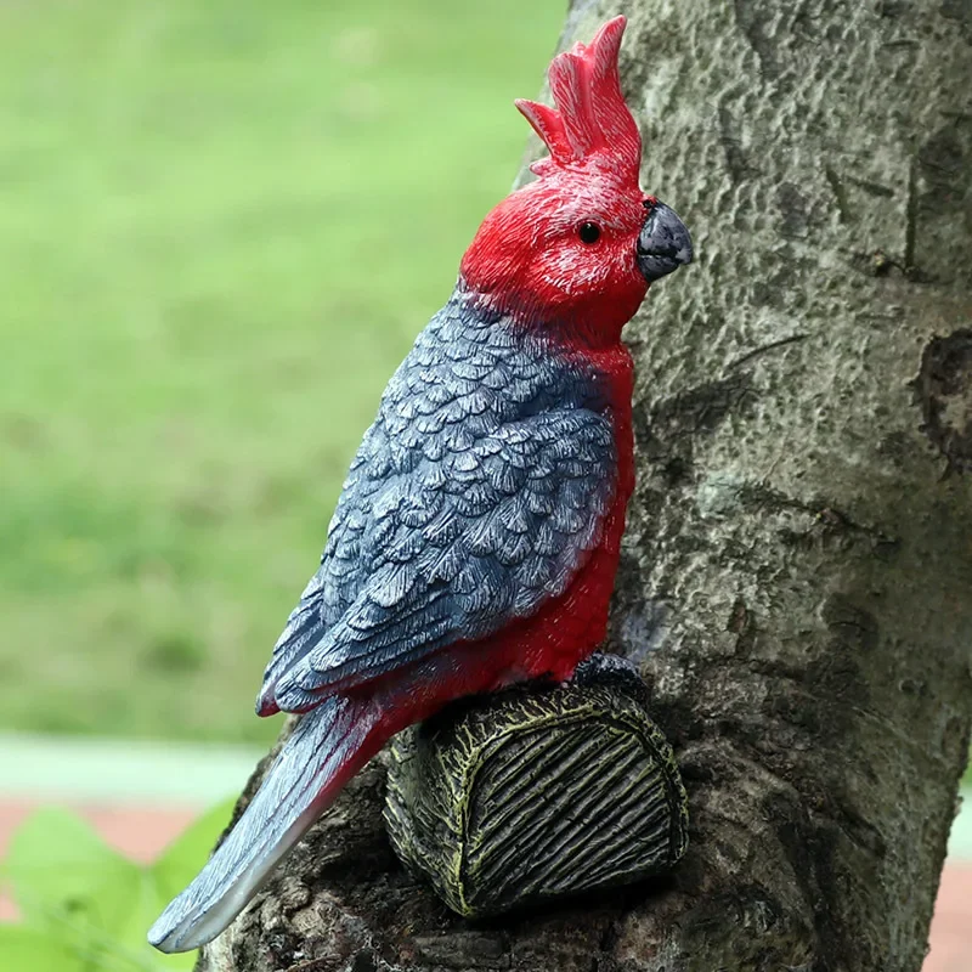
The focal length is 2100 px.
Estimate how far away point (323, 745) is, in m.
0.589
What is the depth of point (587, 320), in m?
0.609
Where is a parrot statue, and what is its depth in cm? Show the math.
Position in the image: (469, 484)
Opposite edges: (185, 950), (622, 17)
Size in pixels = sqrt((622 - 185)^2 + (950 - 17)^2) = 1030 px
Physical size: about 29.3 cm
Depth = focal length * physical size / size in pixels = 2100 * 29.3 / 1030 = 59.7 cm
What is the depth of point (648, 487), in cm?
70.5
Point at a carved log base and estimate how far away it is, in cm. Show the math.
Position in the image: (538, 794)
Opposite edges: (388, 825), (674, 762)
Size in pixels = sqrt((674 - 388)^2 + (825 - 762)^2) = 293 px
Physical size: about 8.4 cm
Depth = focal length * physical size / size in pixels = 2100 * 8.4 / 293 = 60.2 cm
